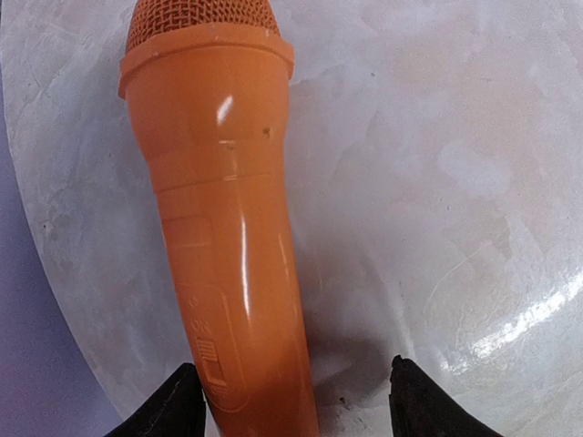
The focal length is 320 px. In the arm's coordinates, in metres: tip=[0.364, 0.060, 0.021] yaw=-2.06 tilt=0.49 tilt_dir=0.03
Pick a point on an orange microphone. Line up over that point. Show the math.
Orange microphone: at (207, 64)
Going straight down, the gripper lands at: (296, 378)
Gap right in the image ~ -0.010 m
Gap up in the image ~ 0.087 m
Image right, in the arm's axes = (cos(yaw), sin(yaw)) = (cos(-2.06), sin(-2.06)) = (-0.470, -0.883)
Image up, in the arm's axes = (-sin(yaw), cos(yaw)) = (0.883, -0.470)
Move = gap right * image right + gap up * image up = -0.010 * (-0.470, -0.883) + 0.087 * (0.883, -0.470) = (0.082, -0.032) m
New position = tip + move = (0.364, 0.060) + (0.082, -0.032) = (0.446, 0.028) m
Distance to move = sqrt(0.082**2 + (-0.032)**2) = 0.088 m
Lined up before the move (within 0.02 m)? 0.088 >= 0.02, so no
